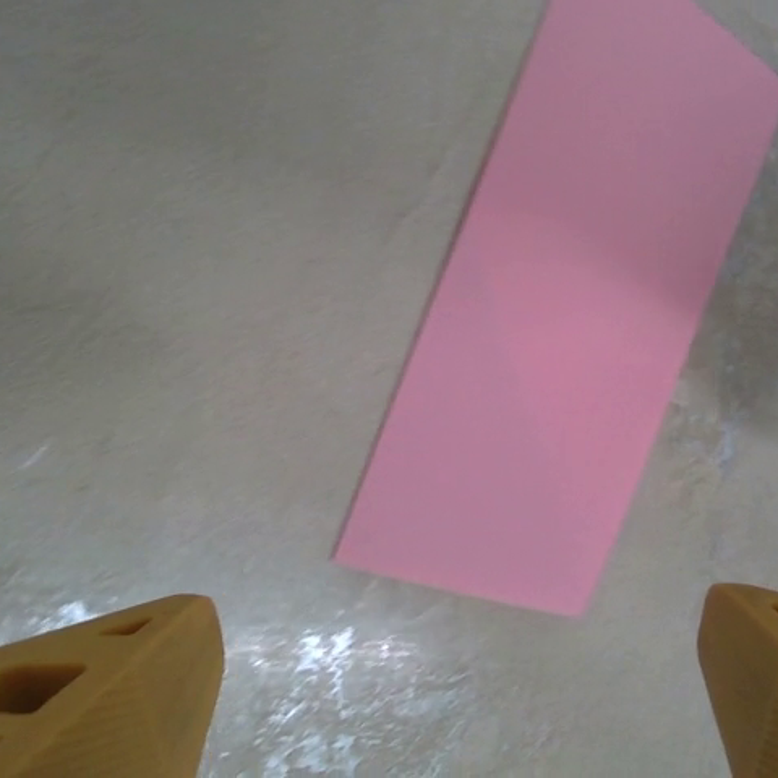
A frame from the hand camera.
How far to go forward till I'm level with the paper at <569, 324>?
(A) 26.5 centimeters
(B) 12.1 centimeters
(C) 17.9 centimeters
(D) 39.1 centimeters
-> (B)
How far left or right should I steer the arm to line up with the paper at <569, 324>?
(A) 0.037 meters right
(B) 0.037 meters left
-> (A)
